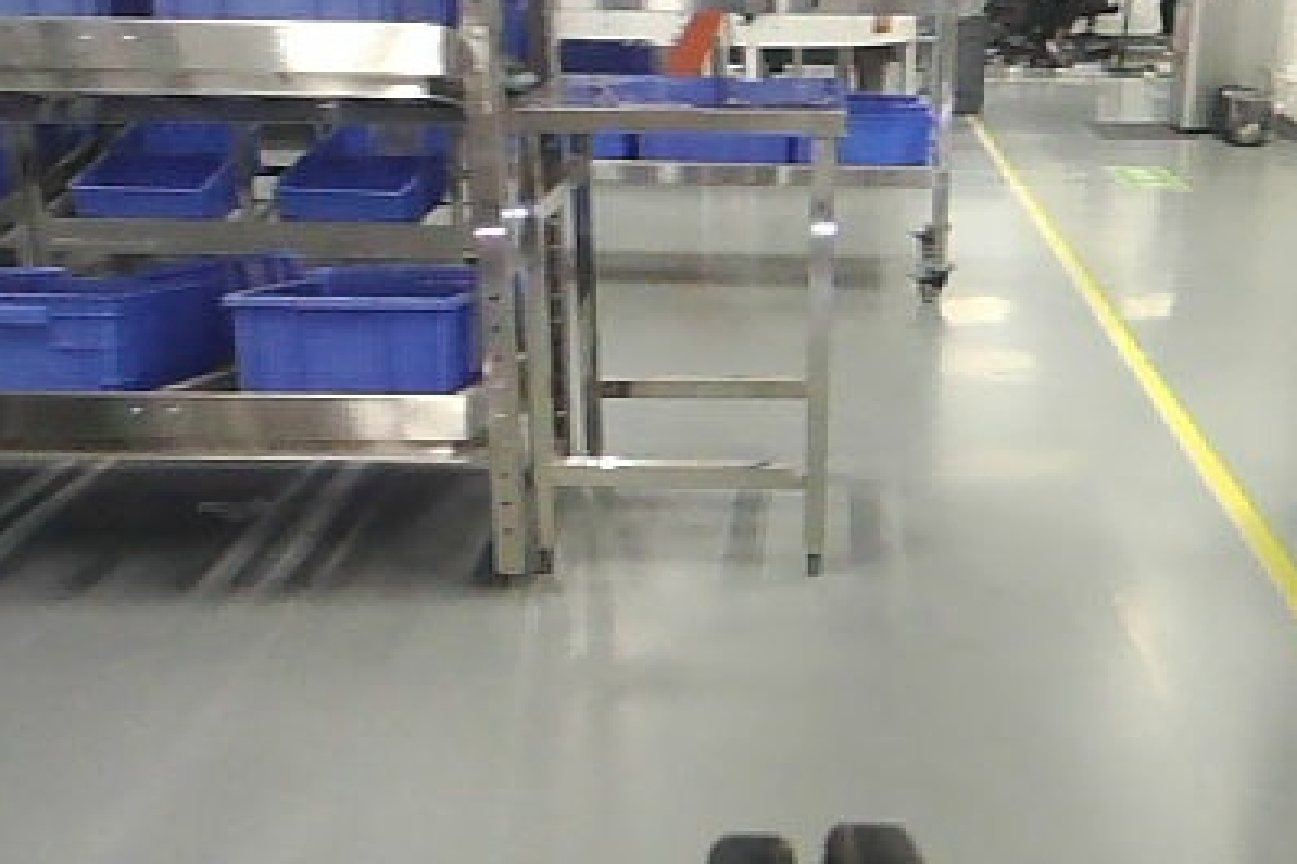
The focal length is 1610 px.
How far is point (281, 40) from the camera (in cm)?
225.5
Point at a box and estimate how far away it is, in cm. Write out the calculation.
Position in the image: (379, 327)
Endpoints: (236, 330), (474, 330)
Size in the image = 474 - 236 = 238 px
True size ≈ 34.6 cm
Distance = focal length · true size / size in the image = 1610 · 34.6 / 238 = 234.1 cm
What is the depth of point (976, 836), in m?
1.946
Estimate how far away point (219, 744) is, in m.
2.135
